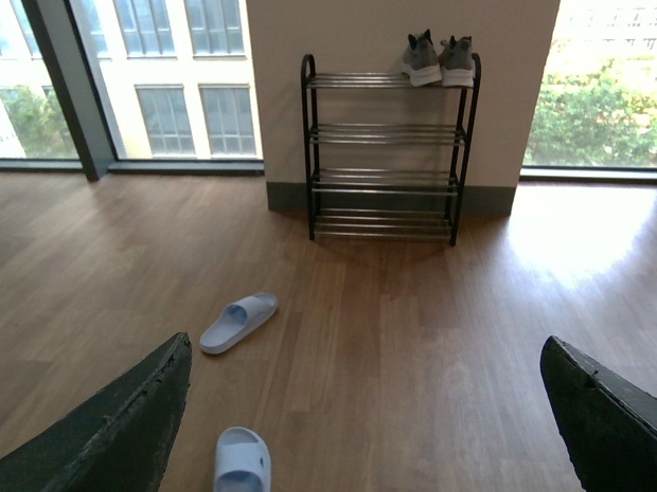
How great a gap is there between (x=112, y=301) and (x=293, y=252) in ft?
1.720

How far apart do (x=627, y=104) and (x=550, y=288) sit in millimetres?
1082

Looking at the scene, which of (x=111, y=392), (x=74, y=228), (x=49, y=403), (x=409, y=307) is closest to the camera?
(x=111, y=392)

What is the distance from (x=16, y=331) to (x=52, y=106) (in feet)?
4.555

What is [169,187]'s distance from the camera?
5.754 feet

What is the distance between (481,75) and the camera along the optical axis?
1.317 metres

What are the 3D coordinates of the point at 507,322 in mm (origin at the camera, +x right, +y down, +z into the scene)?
(448, 192, 1050)

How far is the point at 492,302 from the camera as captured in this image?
1121 mm

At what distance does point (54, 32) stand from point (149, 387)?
2005 millimetres

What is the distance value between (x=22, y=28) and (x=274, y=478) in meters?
2.101

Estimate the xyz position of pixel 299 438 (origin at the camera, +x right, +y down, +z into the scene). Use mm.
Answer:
(-55, 363, 786)

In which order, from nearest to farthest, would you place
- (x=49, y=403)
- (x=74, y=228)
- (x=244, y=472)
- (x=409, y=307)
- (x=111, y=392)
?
1. (x=111, y=392)
2. (x=244, y=472)
3. (x=49, y=403)
4. (x=409, y=307)
5. (x=74, y=228)

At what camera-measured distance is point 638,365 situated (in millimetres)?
923

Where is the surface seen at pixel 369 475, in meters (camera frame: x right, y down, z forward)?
(0.071, 0.401, 0.725)

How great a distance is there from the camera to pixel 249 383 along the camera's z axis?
894 mm

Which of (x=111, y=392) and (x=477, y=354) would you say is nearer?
(x=111, y=392)

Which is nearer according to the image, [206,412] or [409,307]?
[206,412]

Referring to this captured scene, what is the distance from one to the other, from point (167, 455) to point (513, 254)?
137.9 centimetres

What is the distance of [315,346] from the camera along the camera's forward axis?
98.5cm

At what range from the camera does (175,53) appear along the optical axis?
1.878 m

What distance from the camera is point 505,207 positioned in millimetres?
1537

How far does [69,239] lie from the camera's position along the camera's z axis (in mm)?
1386

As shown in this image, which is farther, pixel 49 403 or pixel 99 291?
pixel 99 291
